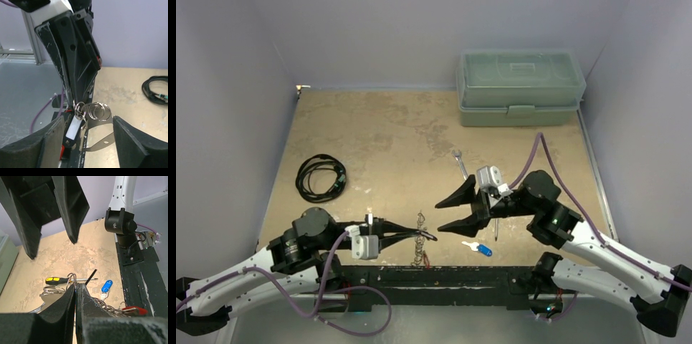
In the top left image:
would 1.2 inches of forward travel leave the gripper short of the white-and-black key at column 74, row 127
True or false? false
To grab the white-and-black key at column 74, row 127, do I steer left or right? left
